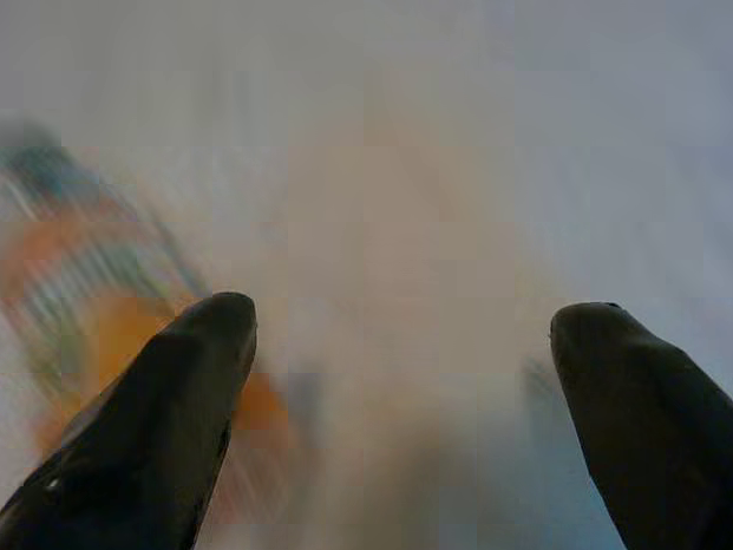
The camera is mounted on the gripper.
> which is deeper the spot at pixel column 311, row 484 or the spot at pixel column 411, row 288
The spot at pixel column 411, row 288.
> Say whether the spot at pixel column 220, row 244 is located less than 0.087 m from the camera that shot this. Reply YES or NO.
NO.
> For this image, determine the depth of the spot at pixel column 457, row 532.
0.128 m.
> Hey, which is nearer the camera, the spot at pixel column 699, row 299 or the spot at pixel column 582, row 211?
The spot at pixel column 699, row 299.
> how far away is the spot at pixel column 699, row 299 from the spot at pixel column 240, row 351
0.148 m.
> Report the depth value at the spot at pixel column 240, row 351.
0.092 m.
